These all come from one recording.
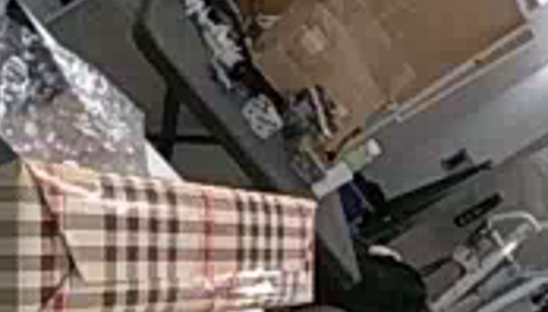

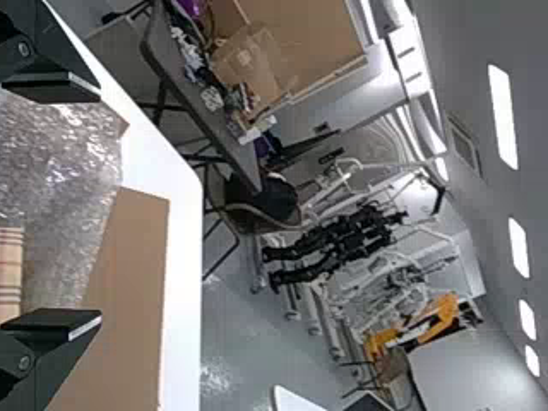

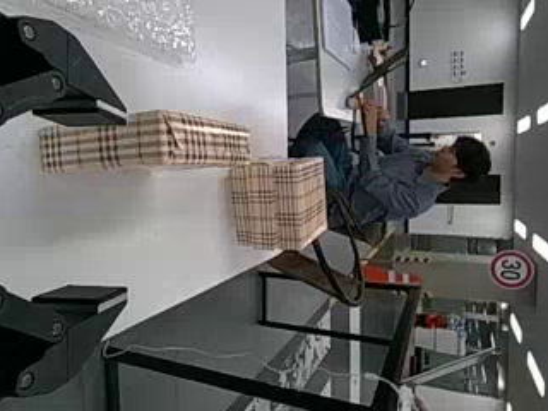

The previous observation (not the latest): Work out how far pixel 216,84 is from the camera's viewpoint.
175 centimeters

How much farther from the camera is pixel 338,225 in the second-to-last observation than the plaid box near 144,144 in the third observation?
296 centimeters

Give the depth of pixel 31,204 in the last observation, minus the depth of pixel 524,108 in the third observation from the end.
-540 centimeters

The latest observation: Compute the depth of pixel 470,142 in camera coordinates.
168 centimeters

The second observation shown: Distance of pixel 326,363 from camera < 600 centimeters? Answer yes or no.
yes

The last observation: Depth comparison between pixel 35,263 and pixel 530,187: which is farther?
pixel 530,187

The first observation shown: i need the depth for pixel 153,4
145 centimeters

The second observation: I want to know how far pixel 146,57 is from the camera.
124 centimeters

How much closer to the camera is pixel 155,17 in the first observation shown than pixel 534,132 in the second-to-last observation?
199 centimeters

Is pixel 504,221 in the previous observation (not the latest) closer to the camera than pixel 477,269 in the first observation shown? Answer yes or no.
no

